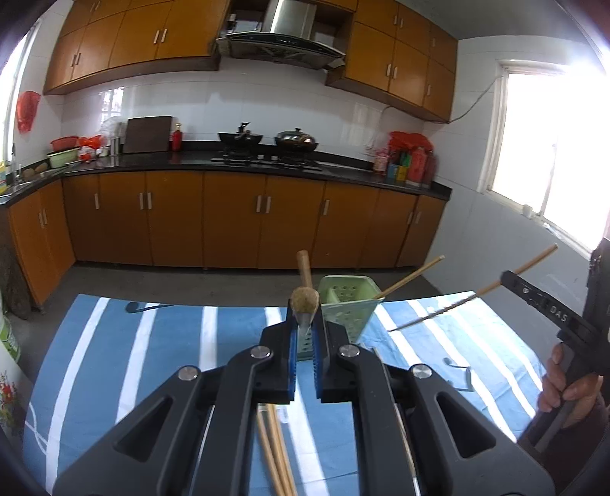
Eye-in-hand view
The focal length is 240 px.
Could you figure out which of pixel (240, 62) and pixel (444, 206) is farther away? -> pixel (444, 206)
Are the camera and pixel (151, 209) separated by more than 200 centimetres? -> no
How far from the camera would you say pixel (185, 158) is? (in centimeters) Just the number. -> 133
What's nearer the camera in this picture, pixel (345, 195) or pixel (426, 272)? -> pixel (345, 195)
